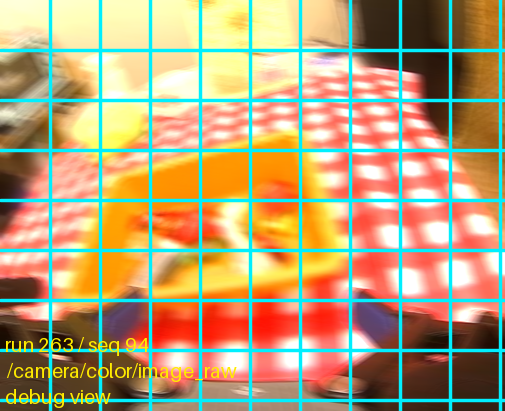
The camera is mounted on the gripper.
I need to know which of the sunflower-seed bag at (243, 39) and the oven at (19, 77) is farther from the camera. the oven
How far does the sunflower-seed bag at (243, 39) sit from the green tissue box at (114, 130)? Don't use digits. thirty-three centimetres
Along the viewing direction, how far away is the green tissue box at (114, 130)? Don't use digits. fifty-nine centimetres
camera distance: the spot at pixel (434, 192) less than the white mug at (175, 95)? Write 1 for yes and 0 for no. 1
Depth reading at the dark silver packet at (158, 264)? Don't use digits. thirty-five centimetres
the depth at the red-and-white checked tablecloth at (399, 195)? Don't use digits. thirty-six centimetres
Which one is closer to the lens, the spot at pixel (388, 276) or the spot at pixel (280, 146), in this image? the spot at pixel (388, 276)
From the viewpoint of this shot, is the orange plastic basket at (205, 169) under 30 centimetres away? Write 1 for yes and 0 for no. 0
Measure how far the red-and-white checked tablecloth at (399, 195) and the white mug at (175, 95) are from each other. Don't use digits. forty-eight centimetres
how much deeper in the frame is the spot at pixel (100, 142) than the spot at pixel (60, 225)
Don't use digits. eight centimetres
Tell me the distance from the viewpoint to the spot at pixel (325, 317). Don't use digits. twenty-eight centimetres
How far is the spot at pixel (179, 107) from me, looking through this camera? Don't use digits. sixty-five centimetres
